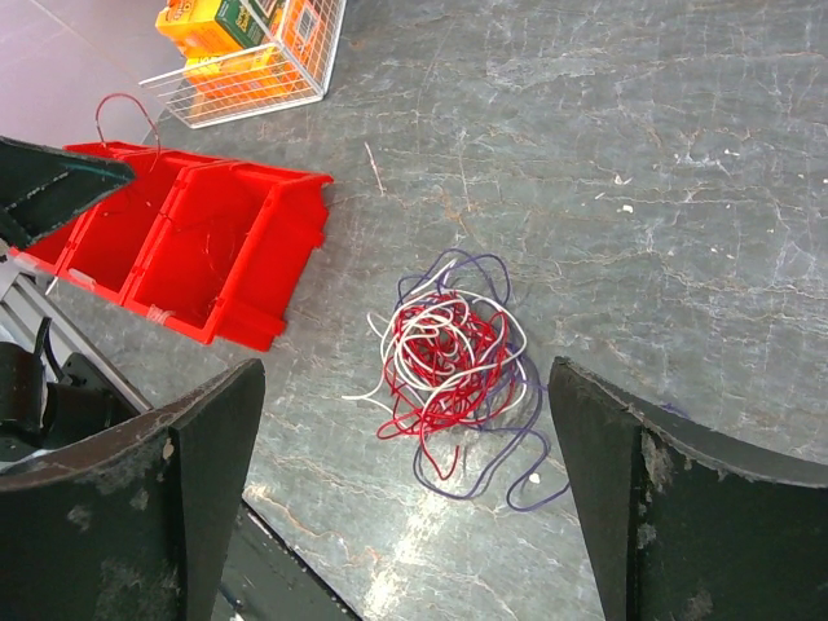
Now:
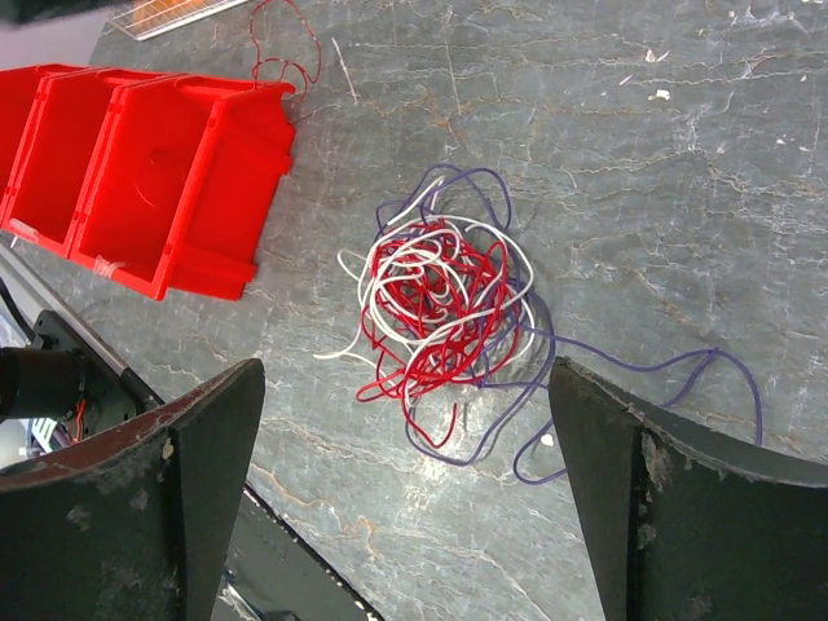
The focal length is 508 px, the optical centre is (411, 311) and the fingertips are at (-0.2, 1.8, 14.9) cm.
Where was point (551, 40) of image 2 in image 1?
[543, 161]
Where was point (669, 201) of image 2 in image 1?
[633, 288]
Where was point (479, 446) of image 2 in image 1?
[476, 483]
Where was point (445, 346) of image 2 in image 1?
[455, 393]
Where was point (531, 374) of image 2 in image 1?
[522, 422]
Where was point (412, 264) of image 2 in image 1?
[428, 326]
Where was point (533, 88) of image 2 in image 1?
[528, 196]
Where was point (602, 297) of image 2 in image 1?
[581, 361]
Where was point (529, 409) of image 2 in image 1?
[520, 452]
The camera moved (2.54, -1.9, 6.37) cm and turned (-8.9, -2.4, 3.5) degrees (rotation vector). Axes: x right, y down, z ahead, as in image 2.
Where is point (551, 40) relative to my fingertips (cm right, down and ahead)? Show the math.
Match in image 1: (543, 161)
Lens distortion: small, but there's too little parallax to triangulate reliably
Depth by eye ≈ 31.3 cm
Right of the camera ≈ 8.7 cm
Down from the camera ≈ -16.9 cm
From the fingertips = (right, down, depth) − fingertips = (8.7, -16.9, 31.3) − (-0.2, 1.8, 14.9) = (8.9, -18.7, 16.4) cm
Between the fingers? no
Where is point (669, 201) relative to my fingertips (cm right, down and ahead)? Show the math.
Match in image 1: (633, 288)
Lens distortion: small
Corrected for the turn = (633, 288) rotated by (8.9, 2.4, -3.5) degrees = (660, 192)
Disparity in x = 660 − 669 = -9 px, too small to triangulate
Depth by eye ≈ 26.9 cm
Right of the camera ≈ 13.8 cm
Down from the camera ≈ -5.9 cm
From the fingertips = (right, down, depth) − fingertips = (13.8, -5.9, 26.9) − (-0.2, 1.8, 14.9) = (14.0, -7.7, 12.0) cm
Between the fingers? no
